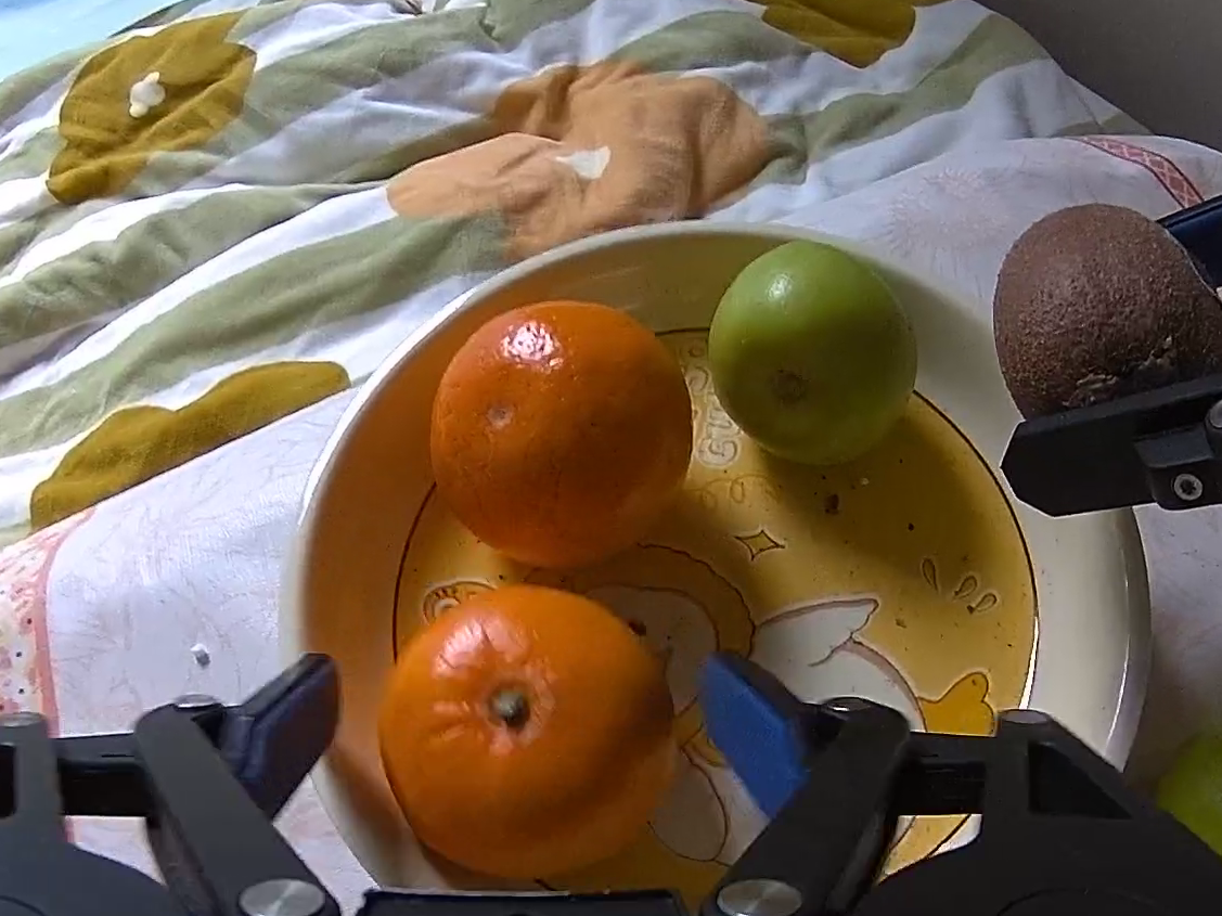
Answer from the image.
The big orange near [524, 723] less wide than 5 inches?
Yes
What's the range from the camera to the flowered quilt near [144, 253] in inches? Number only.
23.4
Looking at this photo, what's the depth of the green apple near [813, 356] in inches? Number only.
6.7
